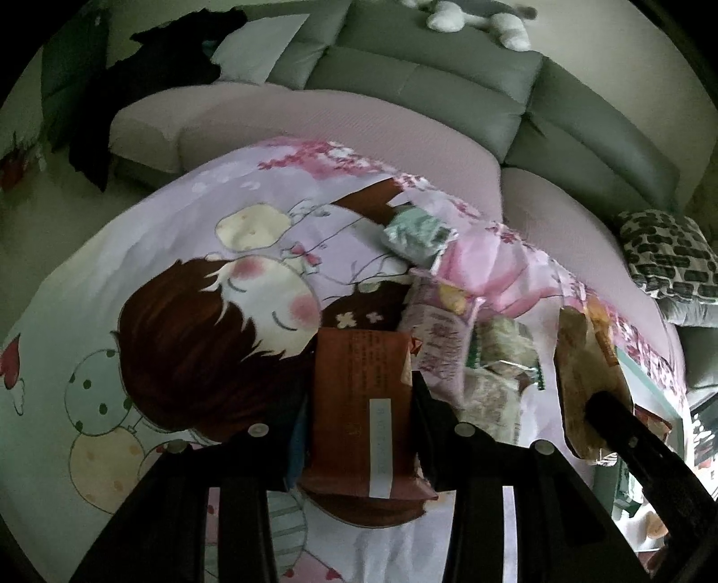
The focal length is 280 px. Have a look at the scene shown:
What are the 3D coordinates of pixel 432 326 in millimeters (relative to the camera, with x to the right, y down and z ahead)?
(47, 11, 170)

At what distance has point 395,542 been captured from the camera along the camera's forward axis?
11.2cm

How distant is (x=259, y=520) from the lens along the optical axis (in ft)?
0.149

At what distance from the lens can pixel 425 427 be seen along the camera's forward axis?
0.270 feet

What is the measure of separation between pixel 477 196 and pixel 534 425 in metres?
0.399

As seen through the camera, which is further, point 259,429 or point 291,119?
point 291,119

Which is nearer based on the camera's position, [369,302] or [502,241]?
[369,302]

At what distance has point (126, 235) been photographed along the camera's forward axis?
0.591ft

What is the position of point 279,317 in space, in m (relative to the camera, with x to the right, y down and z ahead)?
(-0.052, 0.006, 0.178)

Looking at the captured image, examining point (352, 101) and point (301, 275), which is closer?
point (301, 275)

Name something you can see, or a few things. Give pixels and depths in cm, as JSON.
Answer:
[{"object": "brown snack packet", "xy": [361, 403], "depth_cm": 9.8}, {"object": "green packet", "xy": [502, 354], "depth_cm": 18.2}, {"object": "pink packet", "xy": [442, 323], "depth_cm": 17.1}, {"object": "cartoon-print cloth", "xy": [179, 278], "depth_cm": 17.1}]

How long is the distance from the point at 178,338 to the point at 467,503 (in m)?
0.173

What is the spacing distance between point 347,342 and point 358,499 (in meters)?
0.092

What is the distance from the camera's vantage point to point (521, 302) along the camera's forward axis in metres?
0.251

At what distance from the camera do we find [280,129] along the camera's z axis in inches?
17.46

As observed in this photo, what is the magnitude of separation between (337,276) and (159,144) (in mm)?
770

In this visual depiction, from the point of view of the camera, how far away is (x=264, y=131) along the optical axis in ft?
1.461

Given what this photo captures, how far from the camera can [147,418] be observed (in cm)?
11.4
